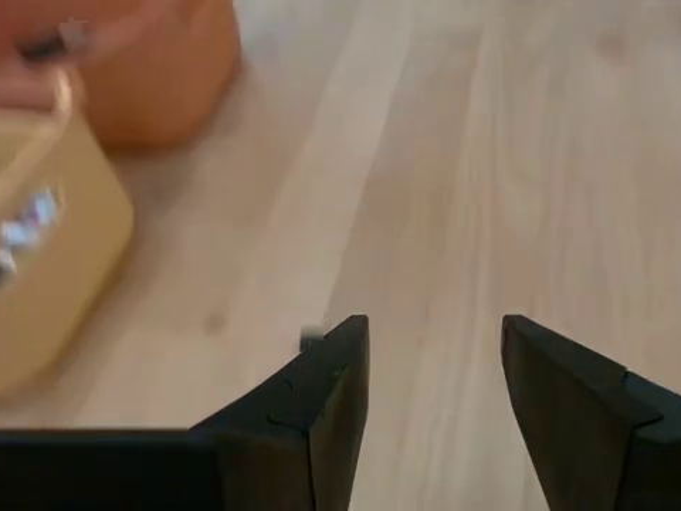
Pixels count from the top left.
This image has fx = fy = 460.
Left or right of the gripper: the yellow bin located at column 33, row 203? Easy: left.
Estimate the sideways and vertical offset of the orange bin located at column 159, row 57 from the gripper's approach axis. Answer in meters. The gripper should go 0.134 m to the left and 0.074 m up.
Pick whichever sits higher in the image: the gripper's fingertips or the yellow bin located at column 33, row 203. In the image, the yellow bin located at column 33, row 203 appears higher than the gripper's fingertips.
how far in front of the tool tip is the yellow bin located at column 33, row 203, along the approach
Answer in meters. 0.083 m in the pointing direction.
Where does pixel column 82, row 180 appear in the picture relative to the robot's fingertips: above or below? Pixel column 82, row 180 appears above the robot's fingertips in the picture.
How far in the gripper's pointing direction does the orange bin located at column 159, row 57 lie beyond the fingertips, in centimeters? About 16.4 cm.
